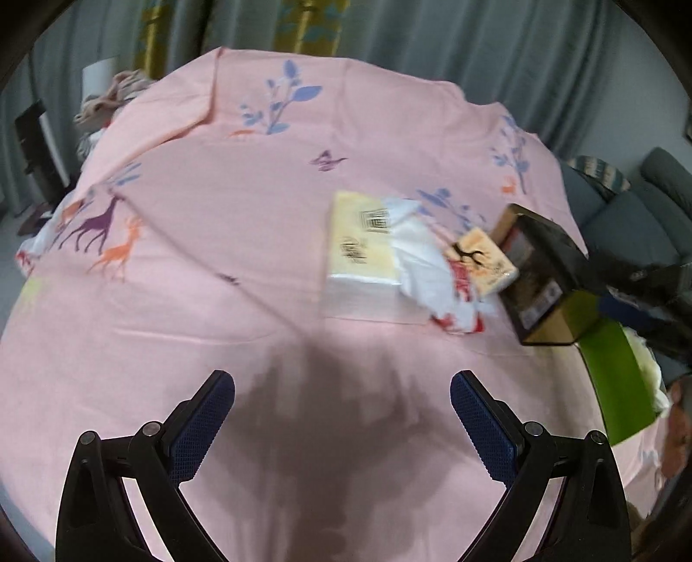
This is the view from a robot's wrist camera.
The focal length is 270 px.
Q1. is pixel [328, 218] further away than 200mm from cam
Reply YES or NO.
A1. YES

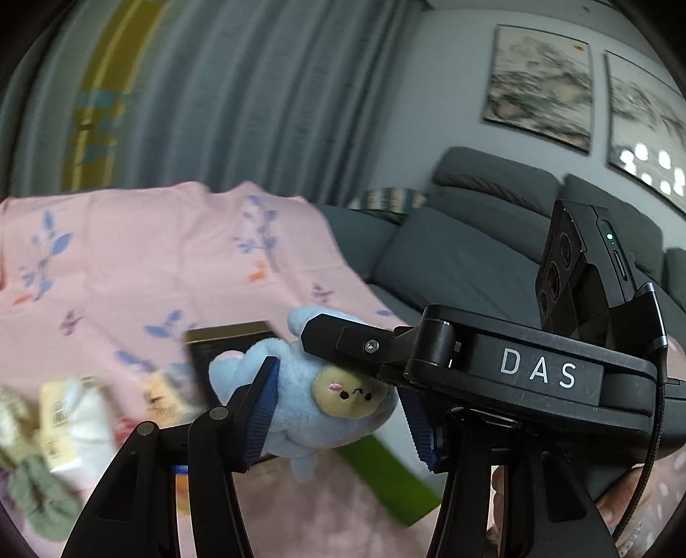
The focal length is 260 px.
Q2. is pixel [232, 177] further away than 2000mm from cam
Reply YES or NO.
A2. NO

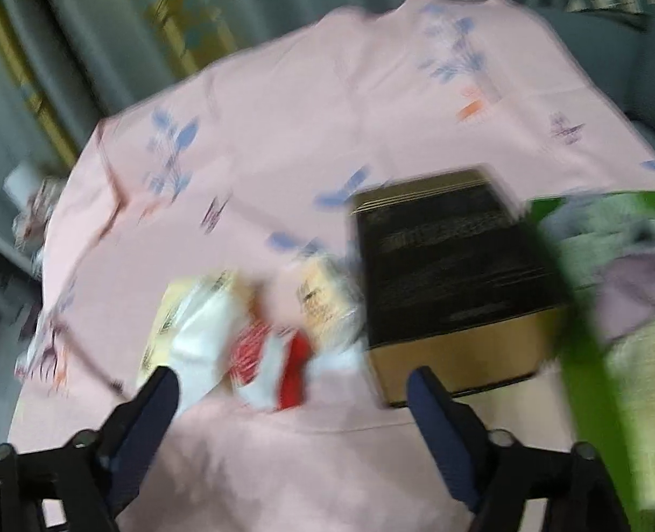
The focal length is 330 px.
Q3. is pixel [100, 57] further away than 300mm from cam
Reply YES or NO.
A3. YES

